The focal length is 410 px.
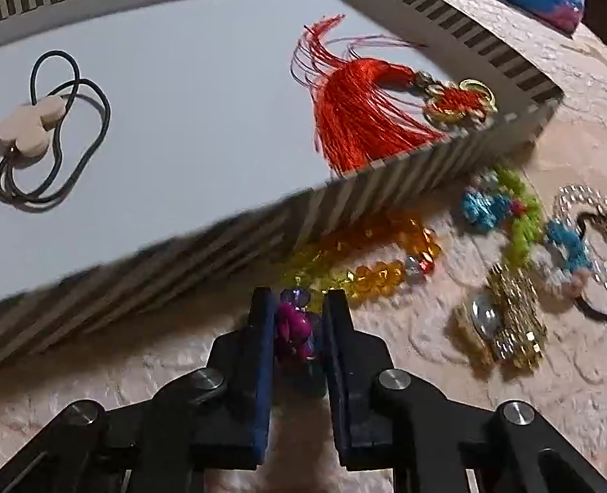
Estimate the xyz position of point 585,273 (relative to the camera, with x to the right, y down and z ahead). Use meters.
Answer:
(0.122, 0.015, 0.146)

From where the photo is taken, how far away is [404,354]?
5.10 inches

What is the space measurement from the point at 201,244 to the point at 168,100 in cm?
10.8

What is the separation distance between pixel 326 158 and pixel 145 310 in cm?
9.8

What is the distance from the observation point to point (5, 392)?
98mm

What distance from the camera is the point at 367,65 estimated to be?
20.1cm

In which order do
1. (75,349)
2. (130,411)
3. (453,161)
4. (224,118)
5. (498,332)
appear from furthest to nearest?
1. (224,118)
2. (453,161)
3. (498,332)
4. (75,349)
5. (130,411)

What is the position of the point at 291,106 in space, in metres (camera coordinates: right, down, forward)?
(-0.006, -0.068, 0.189)

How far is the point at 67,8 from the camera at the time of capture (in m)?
0.202

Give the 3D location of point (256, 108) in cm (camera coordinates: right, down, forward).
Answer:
(-2.2, -6.5, 18.4)

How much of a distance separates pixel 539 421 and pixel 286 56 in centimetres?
21.4

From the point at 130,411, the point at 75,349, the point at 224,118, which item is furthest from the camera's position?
the point at 224,118

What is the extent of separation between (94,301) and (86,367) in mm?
28

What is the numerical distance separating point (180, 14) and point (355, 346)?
0.239m

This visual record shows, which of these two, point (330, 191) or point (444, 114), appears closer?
point (330, 191)

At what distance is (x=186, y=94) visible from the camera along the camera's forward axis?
0.600 feet

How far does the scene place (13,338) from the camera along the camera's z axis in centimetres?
9.0

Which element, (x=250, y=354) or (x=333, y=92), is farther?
(x=333, y=92)

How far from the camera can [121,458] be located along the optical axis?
0.065 metres

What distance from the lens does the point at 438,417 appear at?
70 millimetres

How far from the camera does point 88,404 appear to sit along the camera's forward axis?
70mm

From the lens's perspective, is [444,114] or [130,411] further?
[444,114]

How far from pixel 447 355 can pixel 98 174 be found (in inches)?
5.87
